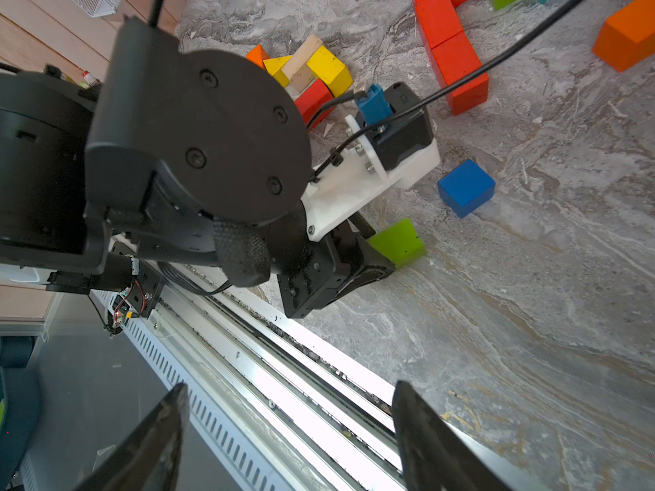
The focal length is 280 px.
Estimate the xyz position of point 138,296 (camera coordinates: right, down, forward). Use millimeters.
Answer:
(-324, 82, 432)

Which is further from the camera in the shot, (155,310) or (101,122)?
(155,310)

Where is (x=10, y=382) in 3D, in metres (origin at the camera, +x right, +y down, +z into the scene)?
(-0.661, 0.269, 0.492)

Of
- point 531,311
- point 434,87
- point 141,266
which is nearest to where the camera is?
point 531,311

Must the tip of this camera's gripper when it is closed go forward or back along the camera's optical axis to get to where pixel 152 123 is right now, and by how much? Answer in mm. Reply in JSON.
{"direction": "back", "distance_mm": 23}

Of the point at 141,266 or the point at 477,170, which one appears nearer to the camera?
the point at 477,170

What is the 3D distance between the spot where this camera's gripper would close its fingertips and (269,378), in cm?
24.2

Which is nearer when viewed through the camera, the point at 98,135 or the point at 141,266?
the point at 98,135

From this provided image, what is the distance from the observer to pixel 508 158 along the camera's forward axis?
0.262m

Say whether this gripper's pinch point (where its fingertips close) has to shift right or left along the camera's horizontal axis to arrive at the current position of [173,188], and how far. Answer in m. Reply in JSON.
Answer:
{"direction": "left", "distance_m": 0.035}

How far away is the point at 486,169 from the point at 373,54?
0.646ft

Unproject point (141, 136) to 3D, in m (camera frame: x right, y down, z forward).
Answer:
(-0.052, -0.028, 0.070)

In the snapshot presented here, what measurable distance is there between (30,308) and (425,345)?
846mm

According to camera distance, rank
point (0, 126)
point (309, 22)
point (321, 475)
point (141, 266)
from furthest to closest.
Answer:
point (141, 266), point (309, 22), point (321, 475), point (0, 126)

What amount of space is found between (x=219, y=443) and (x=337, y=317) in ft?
0.673

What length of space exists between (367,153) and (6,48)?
743 millimetres

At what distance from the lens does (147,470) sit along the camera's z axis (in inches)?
2.20

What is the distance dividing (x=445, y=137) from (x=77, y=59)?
2.459 feet

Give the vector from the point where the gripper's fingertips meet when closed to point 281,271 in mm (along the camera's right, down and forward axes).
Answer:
(-23, -32, 104)

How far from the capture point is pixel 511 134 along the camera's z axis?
10.47 inches

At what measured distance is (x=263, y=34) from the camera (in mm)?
458

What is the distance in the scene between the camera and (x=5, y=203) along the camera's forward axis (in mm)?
87

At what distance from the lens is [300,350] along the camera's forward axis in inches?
12.00

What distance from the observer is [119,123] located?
2.68 inches

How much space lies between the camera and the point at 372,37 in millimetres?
355

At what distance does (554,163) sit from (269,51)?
0.415m

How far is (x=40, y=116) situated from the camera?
0.319ft
